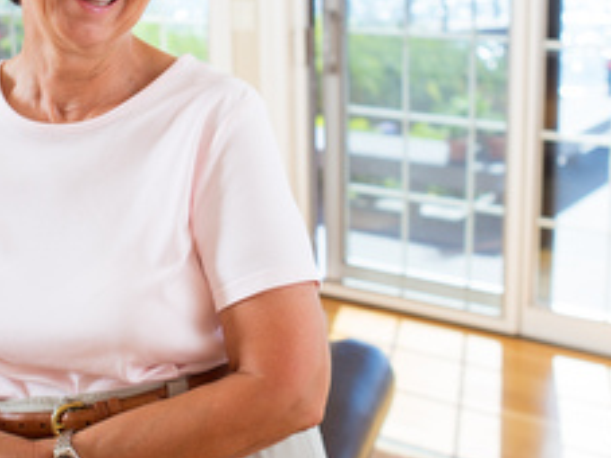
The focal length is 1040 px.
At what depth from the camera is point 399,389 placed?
3.38 meters

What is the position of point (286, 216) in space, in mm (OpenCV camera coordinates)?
(-20, -13, 1058)

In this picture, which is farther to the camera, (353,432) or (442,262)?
(442,262)

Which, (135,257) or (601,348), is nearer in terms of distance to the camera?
(135,257)

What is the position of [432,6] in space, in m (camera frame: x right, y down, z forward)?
(0.45, -0.79, 3.69)

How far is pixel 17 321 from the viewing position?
42.7 inches

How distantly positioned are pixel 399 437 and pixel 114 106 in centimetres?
214

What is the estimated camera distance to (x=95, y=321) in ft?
3.47

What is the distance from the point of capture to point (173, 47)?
4.55 m

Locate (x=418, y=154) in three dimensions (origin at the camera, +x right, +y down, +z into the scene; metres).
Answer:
(0.42, -0.28, 3.90)

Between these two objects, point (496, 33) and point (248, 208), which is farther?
point (496, 33)

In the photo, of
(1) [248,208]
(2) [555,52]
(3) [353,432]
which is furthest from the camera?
(2) [555,52]

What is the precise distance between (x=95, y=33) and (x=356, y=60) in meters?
2.89

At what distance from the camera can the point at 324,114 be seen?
13.2 feet

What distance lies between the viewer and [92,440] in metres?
1.05

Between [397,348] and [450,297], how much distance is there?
1.31 feet

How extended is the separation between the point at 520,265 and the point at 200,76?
2742mm

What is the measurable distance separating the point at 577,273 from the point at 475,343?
42cm

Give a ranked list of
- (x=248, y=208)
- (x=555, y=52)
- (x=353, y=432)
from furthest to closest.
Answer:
1. (x=555, y=52)
2. (x=353, y=432)
3. (x=248, y=208)

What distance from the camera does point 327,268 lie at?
13.8 feet

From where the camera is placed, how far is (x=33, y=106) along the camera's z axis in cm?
115

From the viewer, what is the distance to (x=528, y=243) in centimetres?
366

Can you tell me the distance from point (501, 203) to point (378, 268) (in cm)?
60
